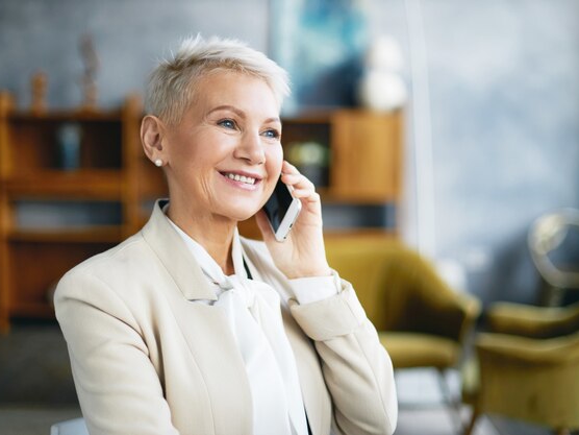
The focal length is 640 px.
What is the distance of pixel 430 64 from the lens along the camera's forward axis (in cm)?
451

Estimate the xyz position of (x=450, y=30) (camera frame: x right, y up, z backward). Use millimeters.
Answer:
(1138, 1318, -4504)

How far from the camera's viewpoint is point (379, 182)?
13.9 feet

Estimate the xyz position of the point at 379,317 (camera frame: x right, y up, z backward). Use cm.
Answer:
(40, -44, -281)

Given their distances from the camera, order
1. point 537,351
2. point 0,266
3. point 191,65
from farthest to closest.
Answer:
point 0,266 > point 537,351 > point 191,65

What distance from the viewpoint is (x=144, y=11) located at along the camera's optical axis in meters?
4.56

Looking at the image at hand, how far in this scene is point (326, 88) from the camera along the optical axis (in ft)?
14.9

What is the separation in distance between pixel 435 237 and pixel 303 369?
375 cm

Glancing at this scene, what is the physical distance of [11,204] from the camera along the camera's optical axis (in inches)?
181

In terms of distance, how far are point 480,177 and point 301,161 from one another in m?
1.30

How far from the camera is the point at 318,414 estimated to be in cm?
93

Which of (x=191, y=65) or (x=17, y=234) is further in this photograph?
(x=17, y=234)

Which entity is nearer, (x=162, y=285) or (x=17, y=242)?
(x=162, y=285)

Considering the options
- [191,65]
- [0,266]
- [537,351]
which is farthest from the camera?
[0,266]

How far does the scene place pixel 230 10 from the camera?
14.9 ft

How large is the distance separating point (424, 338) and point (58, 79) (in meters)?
3.29

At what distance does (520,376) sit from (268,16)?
3.29 m

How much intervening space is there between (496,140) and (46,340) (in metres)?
3.29

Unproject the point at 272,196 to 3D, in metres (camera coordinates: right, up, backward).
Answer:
(-0.03, 0.03, -0.95)

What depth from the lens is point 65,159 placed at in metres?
4.39

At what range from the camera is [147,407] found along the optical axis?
746 mm

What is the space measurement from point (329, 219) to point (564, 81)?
192cm
